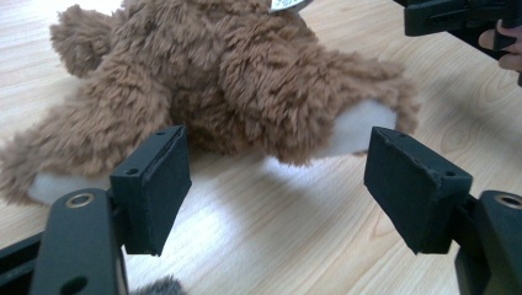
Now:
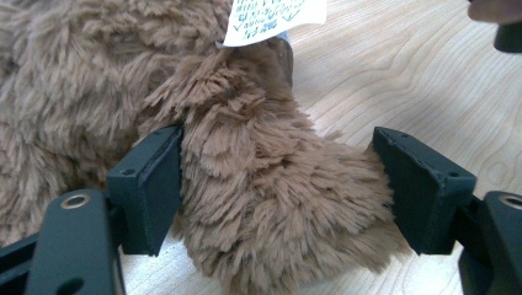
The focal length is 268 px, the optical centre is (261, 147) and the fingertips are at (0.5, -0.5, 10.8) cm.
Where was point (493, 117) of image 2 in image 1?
[455, 97]
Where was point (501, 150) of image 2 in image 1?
[460, 121]
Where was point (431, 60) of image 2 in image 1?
[404, 61]
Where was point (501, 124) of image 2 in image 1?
[460, 102]
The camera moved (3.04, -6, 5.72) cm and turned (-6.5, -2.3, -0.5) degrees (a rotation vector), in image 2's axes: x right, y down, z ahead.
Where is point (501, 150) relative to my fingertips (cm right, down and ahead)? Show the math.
Match in image 1: (460, 121)
Lens distortion: small
Corrected for the turn = (460, 121) rotated by (6.5, 2.3, 0.5) degrees = (481, 90)
Disparity in y = 90 - 150 = -60 px
Pixels from centre = 90 - 147 = -57 px
Depth = (focal length · move down - pixels from centre · move ahead) / disparity = (268 · (-6) - (-57) · 5.72) / (-60) = (-1608 - (-326.04)) / (-60) = -1281.96 / (-60) = 21.4 cm
Right of the camera ≈ 19.4 cm
Down from the camera ≈ 0.2 cm
From the fingertips = (right, down, depth) - fingertips = (19.4, 0.2, 21.4) - (0.5, -0.5, 10.8) = (18.9, 0.7, 10.6) cm
Between the fingers? no
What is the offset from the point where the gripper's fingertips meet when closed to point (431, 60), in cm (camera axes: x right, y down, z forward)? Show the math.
Match in image 1: (404, 61)
Lens distortion: small
Corrected for the turn = (404, 61) rotated by (6.5, 2.3, 0.5) degrees = (426, 25)
Disparity in y = 25 - 60 = -35 px
Pixels from centre = 25 - 147 = -122 px
Depth = (focal length · move down - pixels from centre · move ahead) / disparity = (268 · (-6) - (-122) · 5.72) / (-35) = (-1608 - (-697.84)) / (-35) = -910.16 / (-35) = 26.0 cm
Right of the camera ≈ 16.7 cm
Down from the camera ≈ -8.6 cm
From the fingertips = (right, down, depth) - fingertips = (16.7, -8.6, 26.0) - (0.5, -0.5, 10.8) = (16.2, -8.1, 15.2) cm
Between the fingers? no
